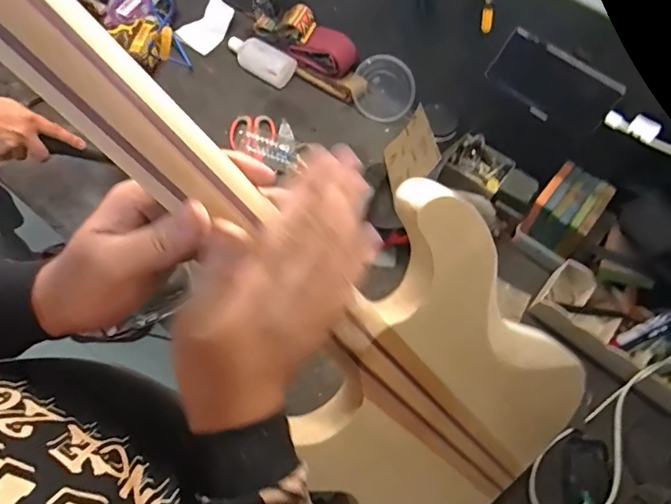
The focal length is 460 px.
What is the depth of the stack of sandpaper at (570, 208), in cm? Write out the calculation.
Endpoints: (593, 175), (535, 261)
Actual size ≈ 16.2 cm
Apparent size = sqrt((593 - 535)^2 + (261 - 175)^2) = 104 px
Depth = focal length * actual size / apparent size = 460 * 16.2 / 104 = 71.7 cm
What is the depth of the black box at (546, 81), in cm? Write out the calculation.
Endpoints: (497, 55), (605, 117)
Actual size ≈ 16.9 cm
Apparent size = sqrt((605 - 497)^2 + (117 - 55)^2) = 125 px
Depth = focal length * actual size / apparent size = 460 * 16.9 / 125 = 62.2 cm
